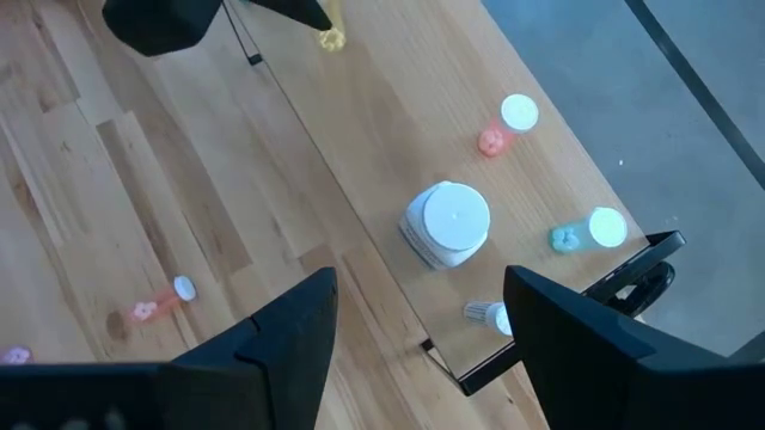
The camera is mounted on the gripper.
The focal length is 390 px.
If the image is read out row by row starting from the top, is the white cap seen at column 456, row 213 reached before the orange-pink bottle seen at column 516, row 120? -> no
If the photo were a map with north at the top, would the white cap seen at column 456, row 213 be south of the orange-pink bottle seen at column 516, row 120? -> yes
